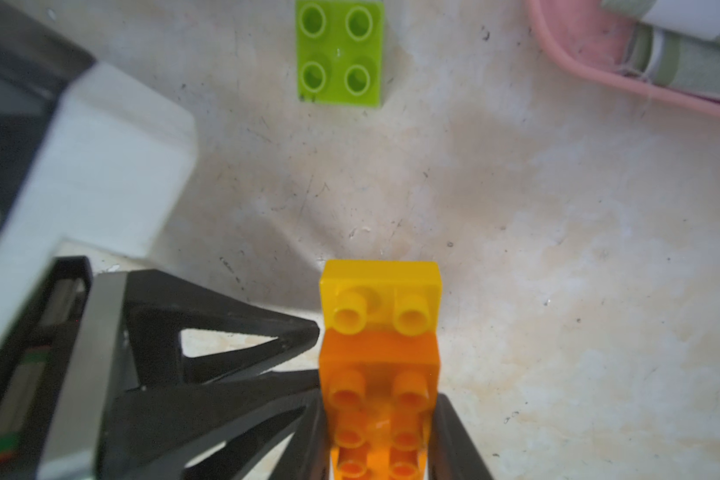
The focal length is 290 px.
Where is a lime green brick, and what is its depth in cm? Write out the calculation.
Position in the image: (339, 27)
Edges: (297, 50), (382, 53)
Size in the image = √((382 − 297)² + (53 − 50)²) = 85 px
True size ≈ 3.1 cm
Depth = focal length × true size ÷ size in the image = 290 × 3.1 ÷ 85 = 10.6 cm
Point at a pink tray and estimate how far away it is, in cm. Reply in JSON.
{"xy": [583, 36], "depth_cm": 10.9}
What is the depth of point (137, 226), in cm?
6.1
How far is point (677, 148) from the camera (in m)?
0.126
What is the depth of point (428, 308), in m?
0.082
